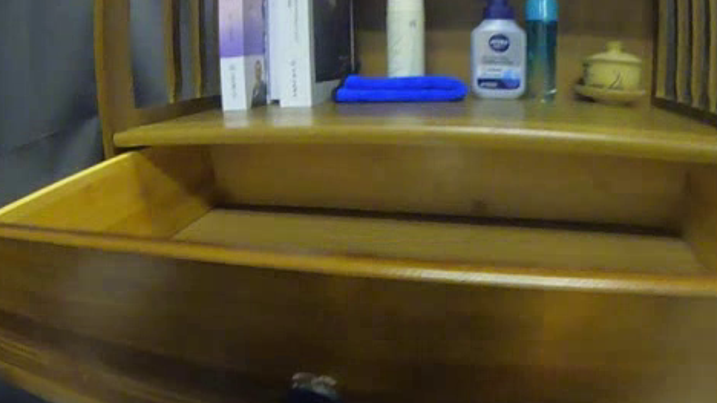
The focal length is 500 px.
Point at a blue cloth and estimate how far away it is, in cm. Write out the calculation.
Pixel: (402, 89)
Edge pixels: (336, 88), (468, 88)
Size in pixels = 468 - 336 = 132 px
Physical size: about 13.9 cm
Depth = focal length * physical size / size in pixels = 500 * 13.9 / 132 = 52.7 cm
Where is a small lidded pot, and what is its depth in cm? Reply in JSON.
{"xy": [613, 69], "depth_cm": 50.2}
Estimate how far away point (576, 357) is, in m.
0.139
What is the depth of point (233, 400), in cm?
17.8
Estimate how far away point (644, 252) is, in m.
0.413
